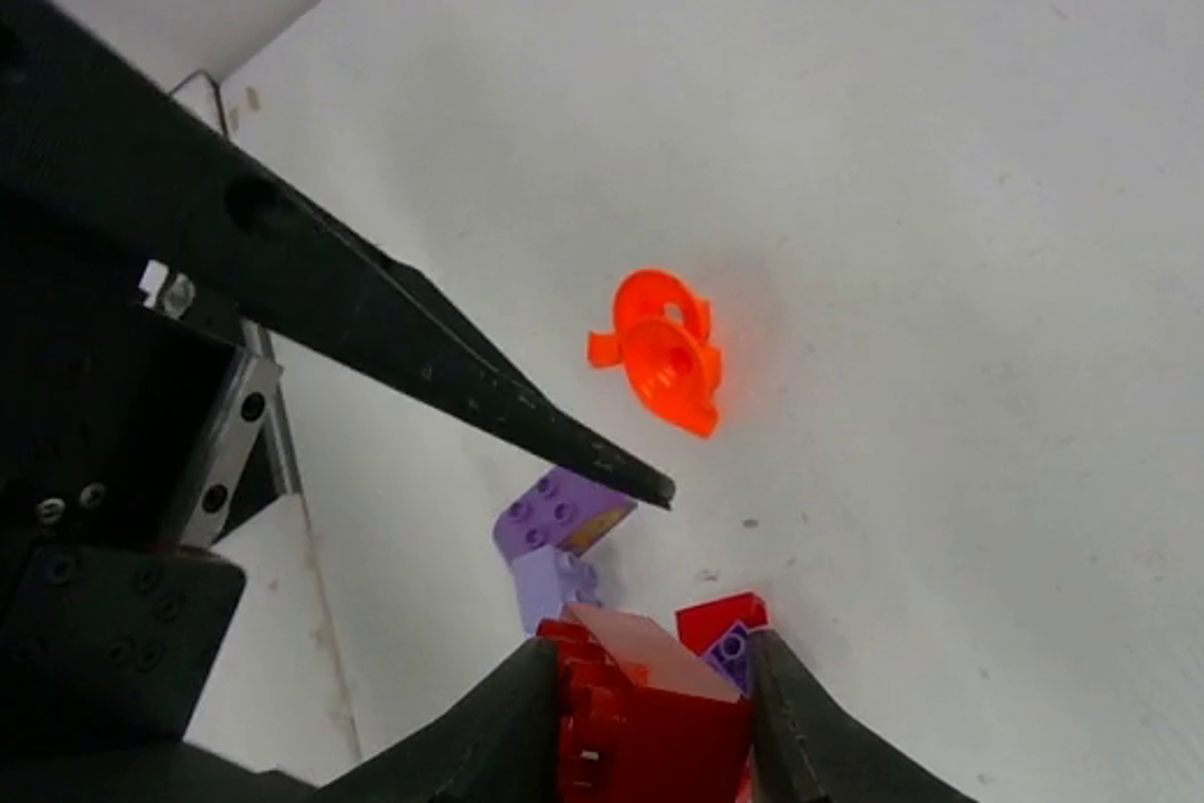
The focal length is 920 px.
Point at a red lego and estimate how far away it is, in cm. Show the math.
Position in the image: (655, 732)
Edge pixels: (560, 761), (747, 751)
Apparent size = √((747 − 560)² + (761 − 751)²) = 187 px
True size ≈ 2.6 cm
Distance from the camera = focal length × true size ÷ apparent size = 920 × 2.6 ÷ 187 = 12.8 cm
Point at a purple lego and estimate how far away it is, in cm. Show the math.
Position in the image: (569, 511)
Edge pixels: (533, 488), (586, 549)
Apparent size = √((586 − 533)² + (549 − 488)²) = 81 px
True size ≈ 3.4 cm
Distance from the camera = focal length × true size ÷ apparent size = 920 × 3.4 ÷ 81 = 38.6 cm
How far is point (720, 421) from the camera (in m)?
0.388
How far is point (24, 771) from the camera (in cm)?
15.1
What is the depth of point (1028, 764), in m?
0.297
